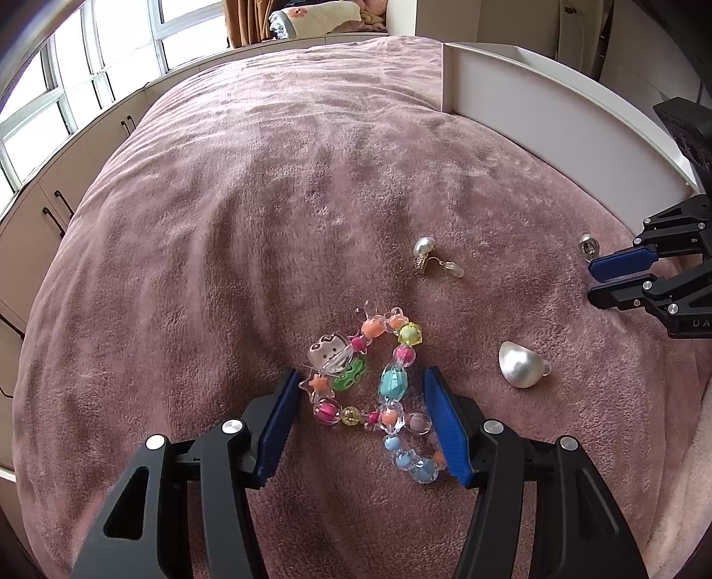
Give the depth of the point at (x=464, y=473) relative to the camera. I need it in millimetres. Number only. 62
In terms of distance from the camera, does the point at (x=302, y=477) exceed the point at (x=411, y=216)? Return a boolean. False
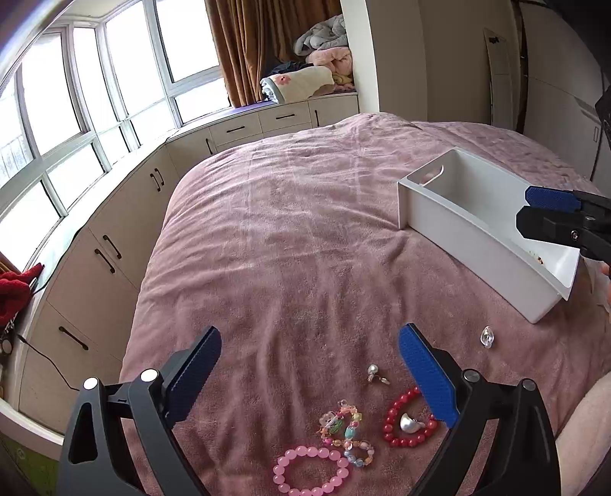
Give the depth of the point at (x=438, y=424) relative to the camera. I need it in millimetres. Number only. 178
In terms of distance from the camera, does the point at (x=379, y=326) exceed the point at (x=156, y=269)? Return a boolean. False
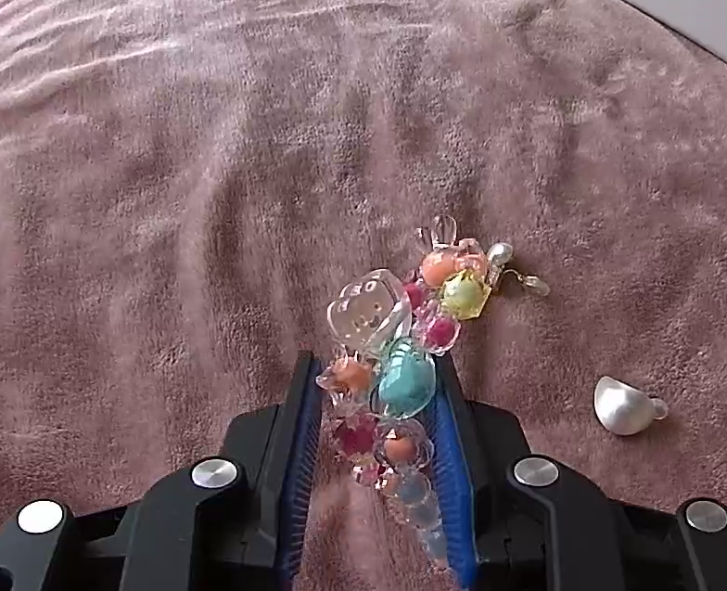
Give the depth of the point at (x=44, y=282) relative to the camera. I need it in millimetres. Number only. 230
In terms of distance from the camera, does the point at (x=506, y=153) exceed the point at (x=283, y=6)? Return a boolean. False
